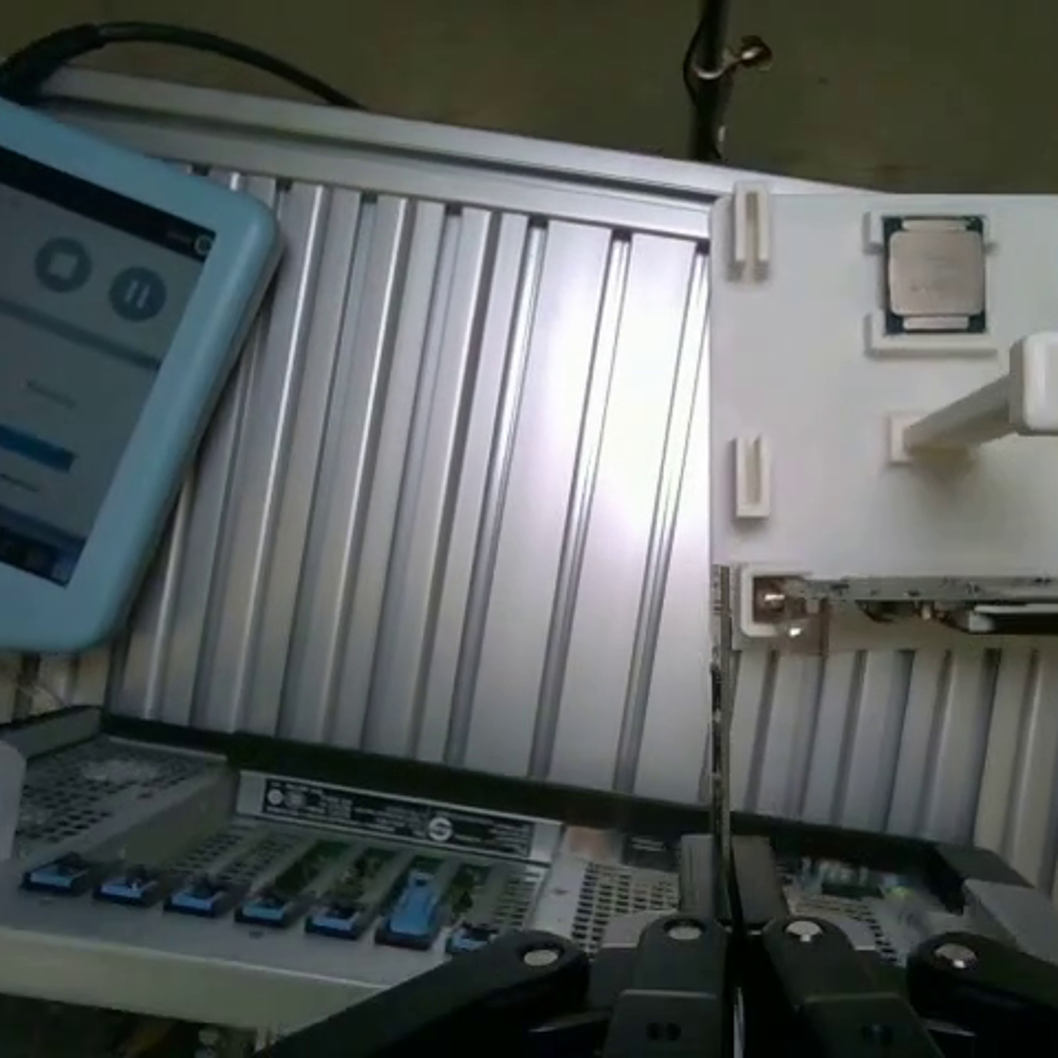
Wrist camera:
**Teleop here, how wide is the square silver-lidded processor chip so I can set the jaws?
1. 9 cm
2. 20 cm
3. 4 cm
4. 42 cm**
3

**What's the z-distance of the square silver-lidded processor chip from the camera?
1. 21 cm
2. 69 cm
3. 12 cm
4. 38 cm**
4

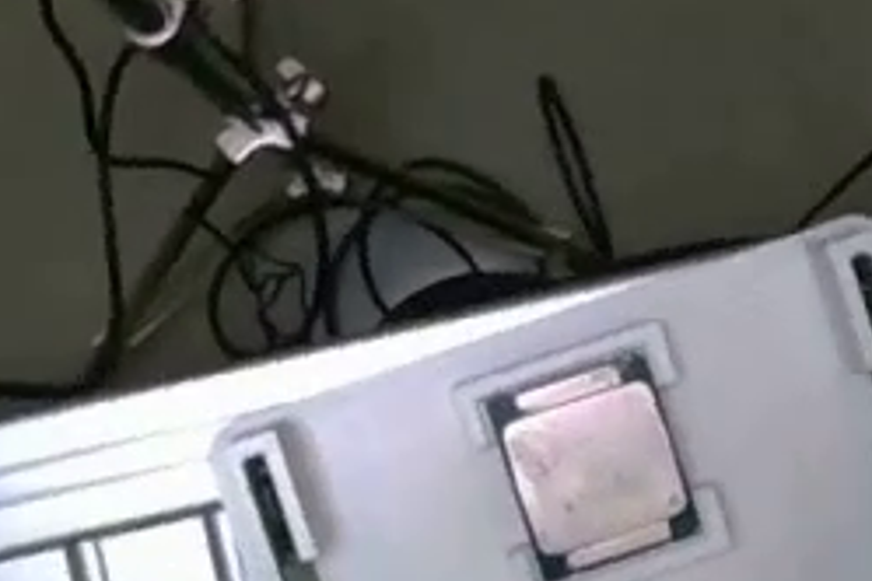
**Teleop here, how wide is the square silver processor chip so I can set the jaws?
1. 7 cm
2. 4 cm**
2

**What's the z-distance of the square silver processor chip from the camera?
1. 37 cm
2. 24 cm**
1

